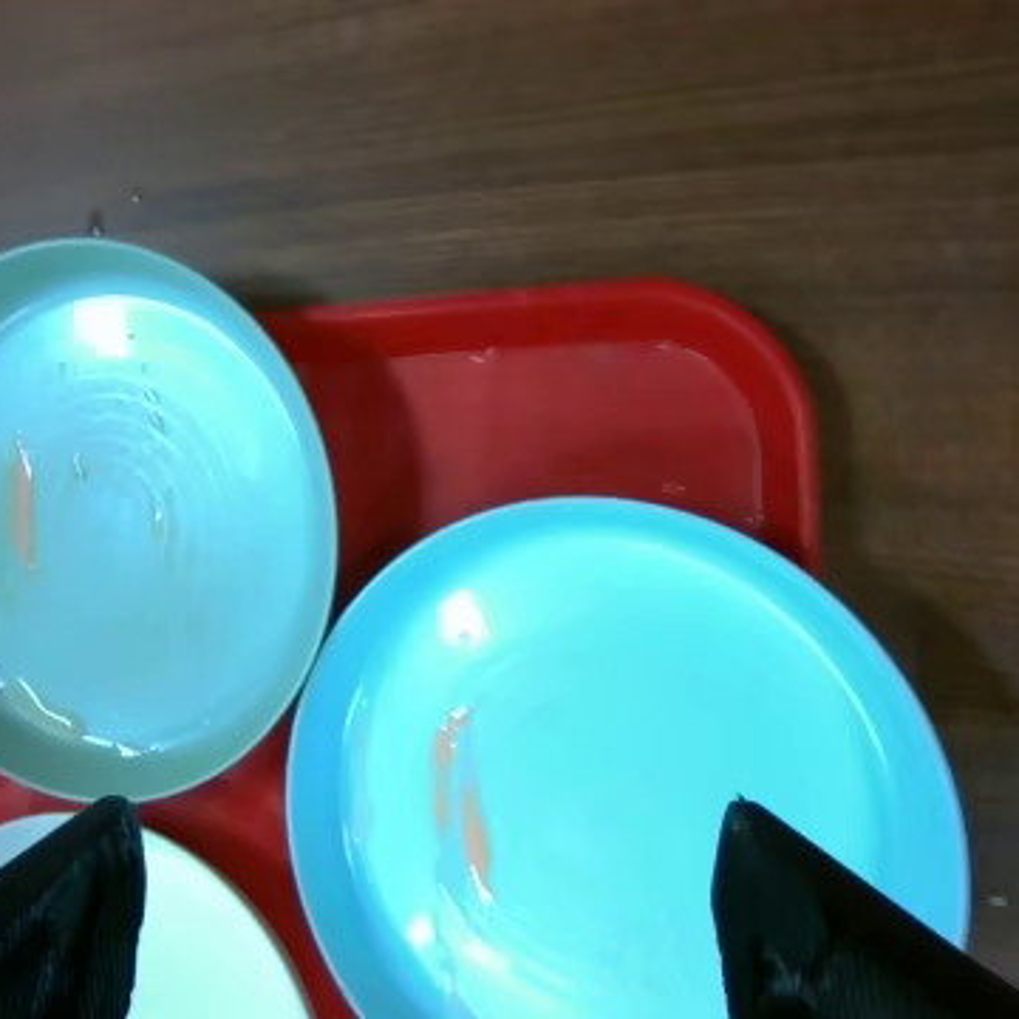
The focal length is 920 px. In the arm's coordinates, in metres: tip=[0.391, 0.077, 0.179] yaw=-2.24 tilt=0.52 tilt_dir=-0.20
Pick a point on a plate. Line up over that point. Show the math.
Plate: pixel (595, 675)
Going straight down, the gripper lands at: (583, 648)
Error right in the image ≈ 0.003 m
Error up in the image ≈ -0.008 m
Image right, in the arm's axes = (cos(yaw), sin(yaw)) = (cos(-2.24), sin(-2.24)) = (-0.620, -0.784)
Image up, in the arm's axes = (-sin(yaw), cos(yaw)) = (0.784, -0.620)
Move = error right × image right + error up × image up = 0.003 × (-0.620, -0.784) + (-0.008) × (0.784, -0.620) = (-0.008, 0.003) m
New position = tip + move = (0.391, 0.077) + (-0.008, 0.003) = (0.383, 0.080) m
Distance to move = √((-0.008)² + 0.003²) = 0.009 m
Lined up to begin with (within 0.02 m)? 0.009 < 0.02, so yes
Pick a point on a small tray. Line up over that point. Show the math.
Small tray: pixel (502, 397)
Going straight down, the gripper lands at: (583, 648)
Error right in the image ≈ -0.026 m
Error up in the image ≈ 0.076 m
Image right, in the arm's axes = (cos(yaw), sin(yaw)) = (cos(-2.24), sin(-2.24)) = (-0.620, -0.784)
Image up, in the arm's axes = (-sin(yaw), cos(yaw)) = (0.784, -0.620)
Move = error right × image right + error up × image up = -0.026 × (-0.620, -0.784) + 0.076 × (0.784, -0.620) = (0.076, -0.027) m
New position = tip + move = (0.391, 0.077) + (0.076, -0.027) = (0.467, 0.050) m
Distance to move = √(0.076² + (-0.027)²) = 0.081 m
Lined up to begin with (within 0.02 m)? 0.081 ≥ 0.02, so no
